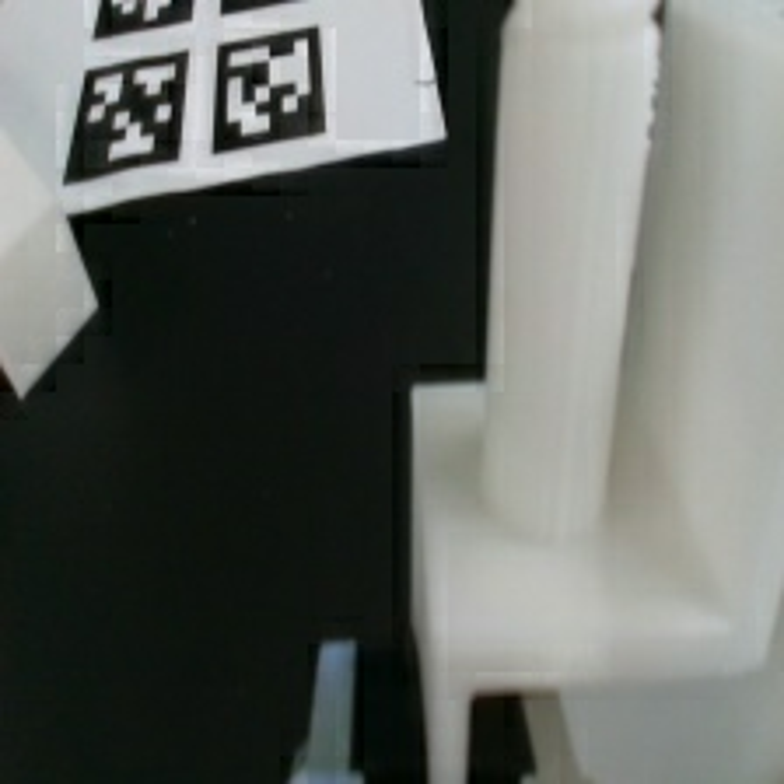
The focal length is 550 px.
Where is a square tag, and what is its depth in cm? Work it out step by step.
Location: (271, 89)
Opposite edges: (220, 98), (320, 80)
Span in the image = sqrt((320 - 220)^2 + (98 - 80)^2) = 102 px
True span ≈ 4.4 cm
Distance from the camera = focal length * true span / span in the image = 550 * 4.4 / 102 = 23.7 cm
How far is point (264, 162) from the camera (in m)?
0.229
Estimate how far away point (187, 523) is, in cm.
16.8
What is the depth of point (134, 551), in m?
0.165
